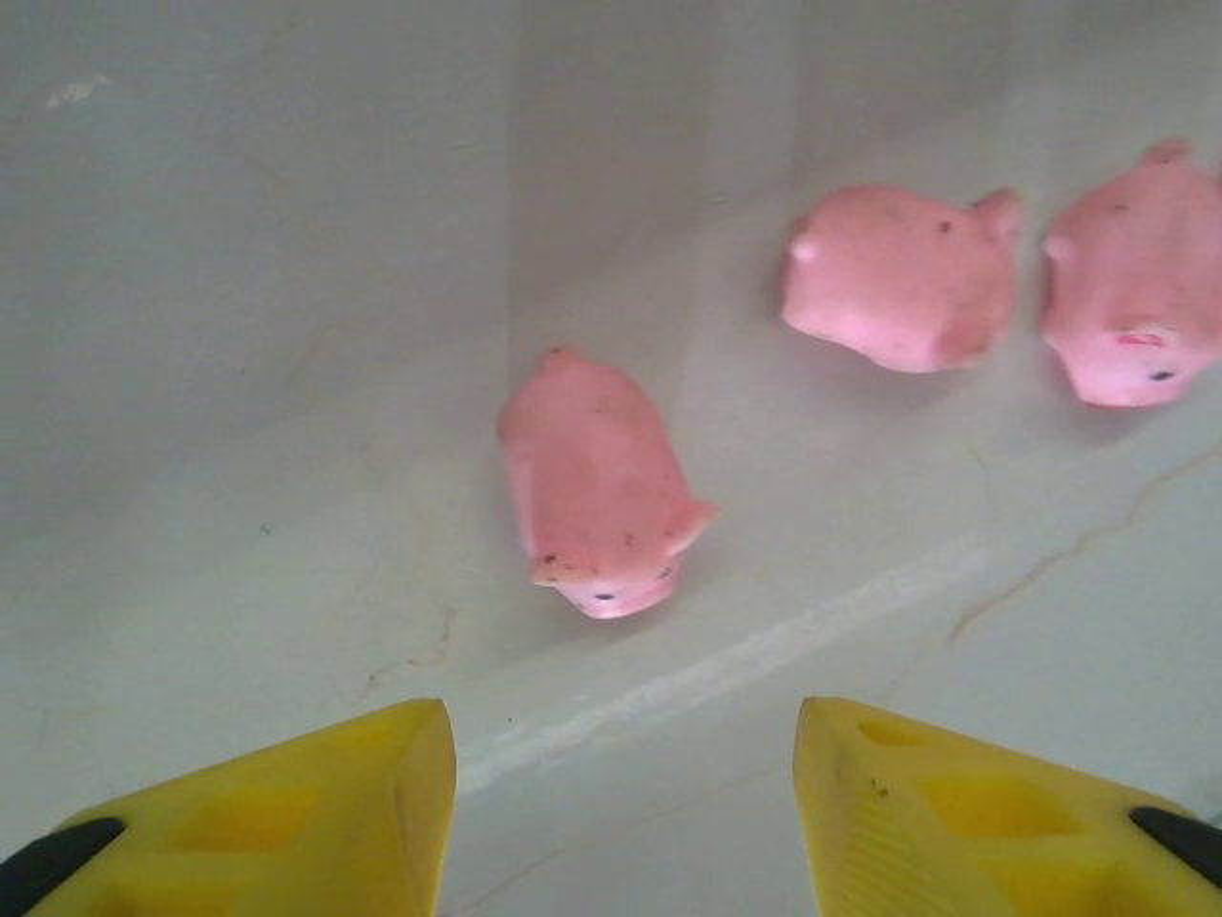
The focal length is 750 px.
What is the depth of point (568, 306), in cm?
14.5
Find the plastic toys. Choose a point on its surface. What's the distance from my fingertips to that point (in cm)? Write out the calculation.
Where the fingertips would meet: pixel (624, 737), depth ≈ 9.4 cm
Plastic toys: pixel (596, 478), depth ≈ 12.4 cm
Ahead = object depth − fingertip depth = 12.4 − 9.4 = 3.0 cm
Right of the fingertips ≈ -0.4 cm
Down from the fingertips ≈ -3.1 cm
Distance = √(ahead² + right² + down²) = √(3.0² + (-0.4)² + (-3.1)²) = 4.3 cm
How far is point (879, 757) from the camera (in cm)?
7.3
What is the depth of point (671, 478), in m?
0.128
